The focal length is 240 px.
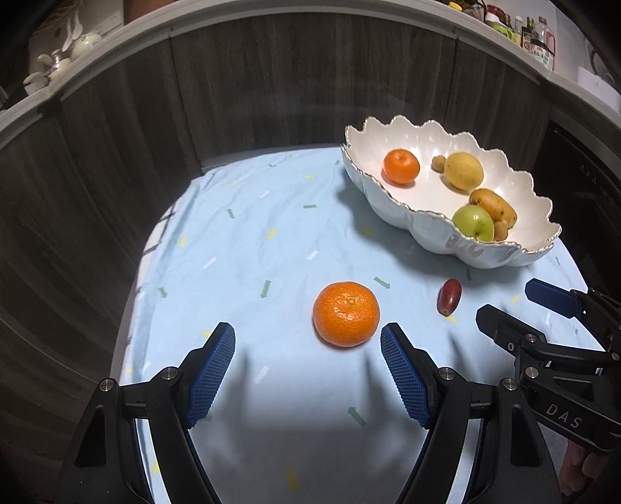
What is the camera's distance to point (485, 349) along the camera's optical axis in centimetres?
14.8

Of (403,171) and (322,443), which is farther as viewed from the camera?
(403,171)

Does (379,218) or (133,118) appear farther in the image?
(133,118)

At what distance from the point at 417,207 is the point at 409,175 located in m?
0.044

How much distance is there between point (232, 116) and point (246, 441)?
52.0 cm

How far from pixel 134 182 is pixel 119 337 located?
481 millimetres

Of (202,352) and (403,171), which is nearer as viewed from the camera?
(202,352)

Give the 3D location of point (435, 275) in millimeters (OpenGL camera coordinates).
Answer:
(119, -11, -198)

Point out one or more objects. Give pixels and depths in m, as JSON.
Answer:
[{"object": "light blue cloth", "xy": [248, 232], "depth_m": 0.235}, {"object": "loose orange mandarin", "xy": [346, 314], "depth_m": 0.144}]

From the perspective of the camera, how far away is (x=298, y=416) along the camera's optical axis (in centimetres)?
13.0

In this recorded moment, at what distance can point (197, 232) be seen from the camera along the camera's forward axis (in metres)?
0.236

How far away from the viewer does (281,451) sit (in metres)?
0.114

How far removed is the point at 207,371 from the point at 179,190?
57.2cm

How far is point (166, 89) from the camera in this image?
0.322 m

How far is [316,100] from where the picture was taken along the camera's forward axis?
1.320 feet

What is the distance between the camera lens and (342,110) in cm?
42.2

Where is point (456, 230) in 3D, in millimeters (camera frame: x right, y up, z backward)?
(104, 23, -143)

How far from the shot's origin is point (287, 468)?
0.107 m
